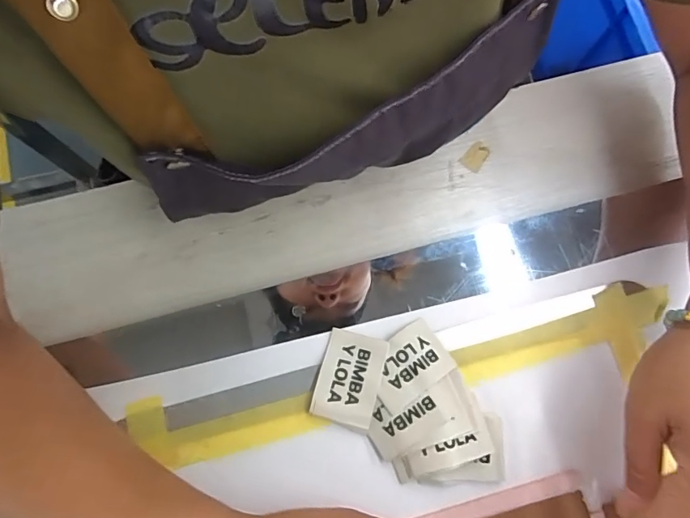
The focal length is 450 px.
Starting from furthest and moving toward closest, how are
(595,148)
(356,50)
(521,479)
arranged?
(595,148) → (521,479) → (356,50)

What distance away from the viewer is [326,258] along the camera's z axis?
34.8cm

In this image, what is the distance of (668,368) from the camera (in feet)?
0.827

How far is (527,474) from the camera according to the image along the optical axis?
29.8cm

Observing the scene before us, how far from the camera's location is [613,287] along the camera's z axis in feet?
1.087

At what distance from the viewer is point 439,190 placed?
360 mm

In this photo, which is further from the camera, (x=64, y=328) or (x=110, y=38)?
(x=64, y=328)

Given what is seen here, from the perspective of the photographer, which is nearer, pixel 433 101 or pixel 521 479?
pixel 433 101

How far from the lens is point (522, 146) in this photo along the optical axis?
0.375 meters

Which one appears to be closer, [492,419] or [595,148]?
[492,419]

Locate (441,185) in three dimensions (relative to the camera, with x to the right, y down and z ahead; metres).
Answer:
(0.077, -0.058, 0.361)

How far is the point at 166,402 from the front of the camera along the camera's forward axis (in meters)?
0.302

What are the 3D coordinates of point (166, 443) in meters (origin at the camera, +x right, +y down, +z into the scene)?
(-0.116, 0.120, 0.294)

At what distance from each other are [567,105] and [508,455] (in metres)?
0.288

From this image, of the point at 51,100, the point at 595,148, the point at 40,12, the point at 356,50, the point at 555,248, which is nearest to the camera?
the point at 40,12

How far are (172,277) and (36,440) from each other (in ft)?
0.453

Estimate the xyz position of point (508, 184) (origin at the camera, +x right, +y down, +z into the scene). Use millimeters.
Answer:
(130, -60, 362)

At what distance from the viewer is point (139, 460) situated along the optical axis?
0.245 metres

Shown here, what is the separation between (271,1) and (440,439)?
0.264 metres

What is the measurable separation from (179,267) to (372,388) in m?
0.170

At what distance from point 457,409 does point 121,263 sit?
265mm

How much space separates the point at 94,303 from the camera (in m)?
0.333

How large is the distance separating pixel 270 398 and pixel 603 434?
0.228 metres
